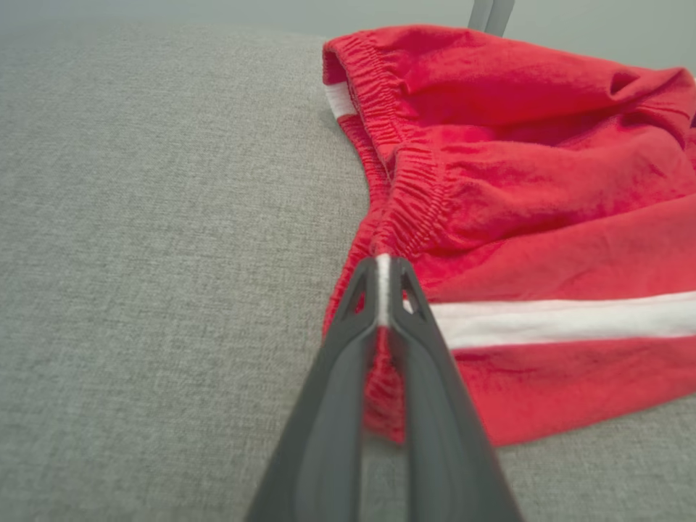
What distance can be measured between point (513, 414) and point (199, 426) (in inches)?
3.69

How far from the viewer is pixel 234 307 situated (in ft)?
0.417

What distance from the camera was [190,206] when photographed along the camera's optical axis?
154 mm

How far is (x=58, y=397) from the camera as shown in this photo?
0.107m

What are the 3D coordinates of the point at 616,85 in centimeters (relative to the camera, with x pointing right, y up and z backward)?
(13.0, 8.5, -15.4)

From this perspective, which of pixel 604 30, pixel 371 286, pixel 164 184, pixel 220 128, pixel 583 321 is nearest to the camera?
pixel 371 286

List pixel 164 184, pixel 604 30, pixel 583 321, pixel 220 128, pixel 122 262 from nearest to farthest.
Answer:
pixel 583 321, pixel 122 262, pixel 164 184, pixel 220 128, pixel 604 30

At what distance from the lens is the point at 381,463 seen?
10.2 cm

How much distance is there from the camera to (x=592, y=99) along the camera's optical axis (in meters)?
0.151

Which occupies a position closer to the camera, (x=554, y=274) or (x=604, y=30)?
(x=554, y=274)

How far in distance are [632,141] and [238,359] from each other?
0.572 feet

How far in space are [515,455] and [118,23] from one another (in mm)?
412

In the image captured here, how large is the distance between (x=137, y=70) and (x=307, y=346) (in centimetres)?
22.6

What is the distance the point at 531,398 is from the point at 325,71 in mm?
176

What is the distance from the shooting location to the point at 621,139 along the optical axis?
14.5 centimetres

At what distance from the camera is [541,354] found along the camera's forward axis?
0.107 meters

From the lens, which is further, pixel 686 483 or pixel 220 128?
pixel 220 128

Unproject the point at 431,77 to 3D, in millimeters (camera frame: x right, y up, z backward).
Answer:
(41, 89, -163)

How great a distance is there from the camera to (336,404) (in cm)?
6.3

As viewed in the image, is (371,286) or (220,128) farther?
(220,128)

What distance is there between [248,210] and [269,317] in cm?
5.3

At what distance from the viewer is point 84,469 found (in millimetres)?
98

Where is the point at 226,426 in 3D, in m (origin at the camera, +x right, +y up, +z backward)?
(-0.035, -0.048, -0.105)
